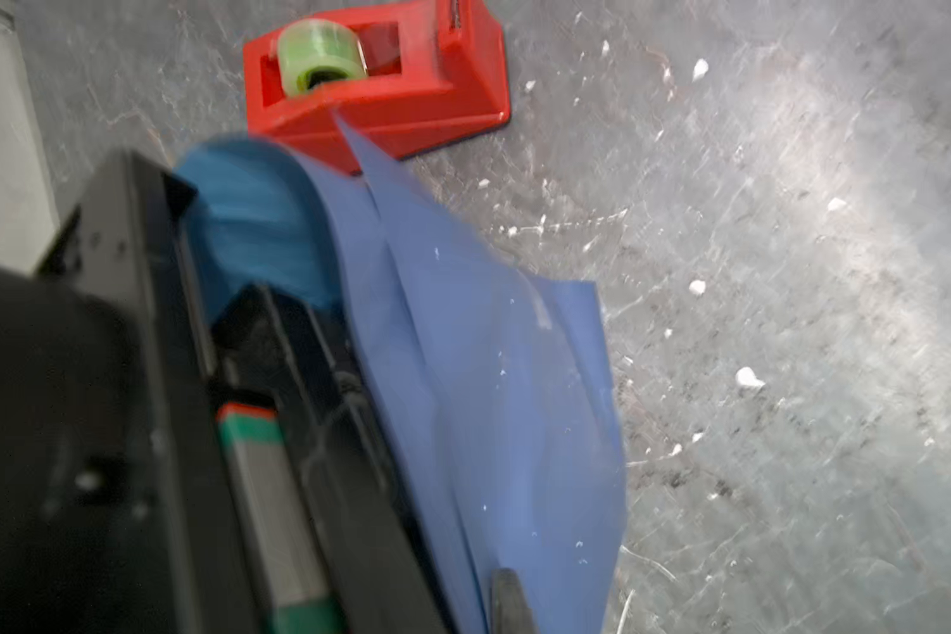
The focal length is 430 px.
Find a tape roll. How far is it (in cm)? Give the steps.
Location: (320, 56)
Endpoints: (278, 63), (359, 42)
Size in the image = √((359 - 278)² + (63 - 42)²) = 84 px
Physical size ≈ 4.6 cm
Depth = focal length · physical size / size in the image = 430 · 4.6 / 84 = 23.5 cm
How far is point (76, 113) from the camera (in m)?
0.429
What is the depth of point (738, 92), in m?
0.229
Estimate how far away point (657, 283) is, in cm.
24.1
